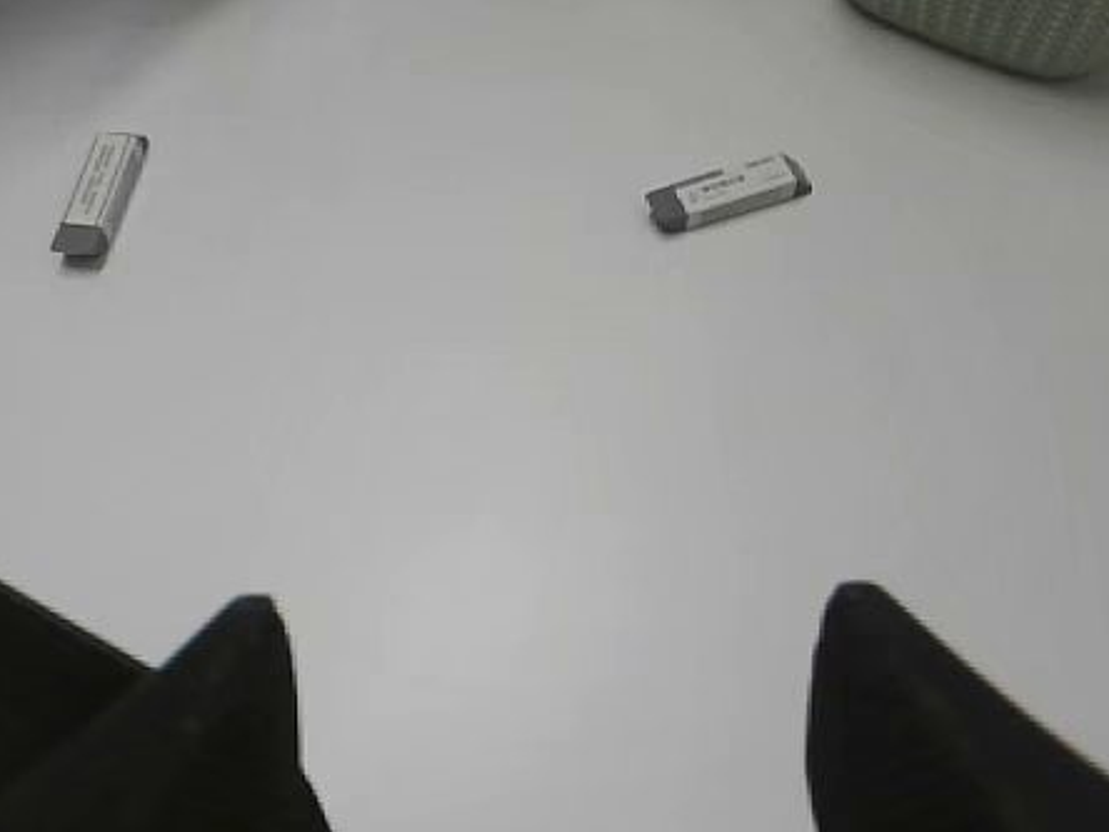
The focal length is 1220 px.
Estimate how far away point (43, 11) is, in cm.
50.9
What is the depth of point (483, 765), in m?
0.342
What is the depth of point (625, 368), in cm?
41.5
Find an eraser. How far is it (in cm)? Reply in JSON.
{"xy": [723, 193], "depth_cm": 44.7}
